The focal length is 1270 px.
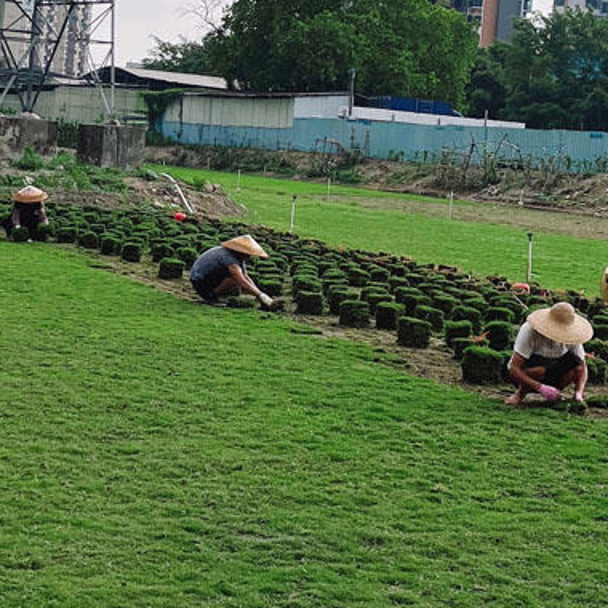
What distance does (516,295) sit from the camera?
18863 mm

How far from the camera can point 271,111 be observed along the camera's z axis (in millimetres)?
66697

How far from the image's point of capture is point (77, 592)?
700 centimetres

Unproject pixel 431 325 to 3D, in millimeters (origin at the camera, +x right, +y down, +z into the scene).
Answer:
(1586, 267, 15775)

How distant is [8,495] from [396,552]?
8.56 feet

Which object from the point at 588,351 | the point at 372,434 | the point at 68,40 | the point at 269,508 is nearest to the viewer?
the point at 269,508

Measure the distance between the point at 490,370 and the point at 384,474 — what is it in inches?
148

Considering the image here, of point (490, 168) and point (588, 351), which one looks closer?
point (588, 351)

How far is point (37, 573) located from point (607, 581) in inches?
132

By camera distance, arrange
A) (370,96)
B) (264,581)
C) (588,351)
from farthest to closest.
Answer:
(370,96), (588,351), (264,581)

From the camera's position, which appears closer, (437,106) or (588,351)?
(588,351)

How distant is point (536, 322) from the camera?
11.7 metres

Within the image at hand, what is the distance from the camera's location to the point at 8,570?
7.32 m

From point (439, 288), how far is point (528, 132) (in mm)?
40792

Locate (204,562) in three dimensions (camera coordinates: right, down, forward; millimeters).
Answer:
(-583, 1515, 7581)

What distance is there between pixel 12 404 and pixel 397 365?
4.63 m

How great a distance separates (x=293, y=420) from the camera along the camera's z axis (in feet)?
36.3

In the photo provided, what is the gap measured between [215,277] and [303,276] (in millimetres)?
1672

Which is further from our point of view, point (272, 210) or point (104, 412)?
point (272, 210)

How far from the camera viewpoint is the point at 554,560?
7.95m

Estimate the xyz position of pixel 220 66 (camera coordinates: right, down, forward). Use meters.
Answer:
(-5.25, -14.89, 79.35)

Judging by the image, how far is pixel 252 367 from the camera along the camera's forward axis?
43.4ft

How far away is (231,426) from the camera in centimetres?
1070
